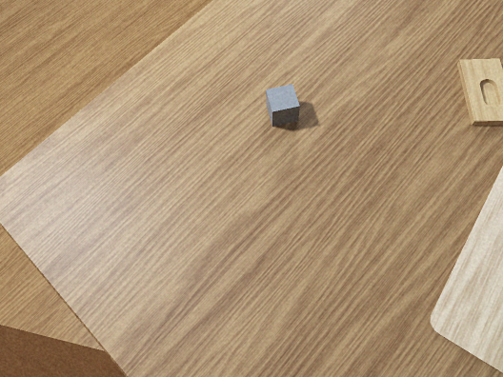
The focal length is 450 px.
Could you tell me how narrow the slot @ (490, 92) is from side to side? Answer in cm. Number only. 1.8
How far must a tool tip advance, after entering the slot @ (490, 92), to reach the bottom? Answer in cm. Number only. 0.5
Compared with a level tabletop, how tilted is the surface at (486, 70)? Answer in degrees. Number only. 0
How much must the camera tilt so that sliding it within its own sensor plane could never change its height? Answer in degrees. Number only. 24
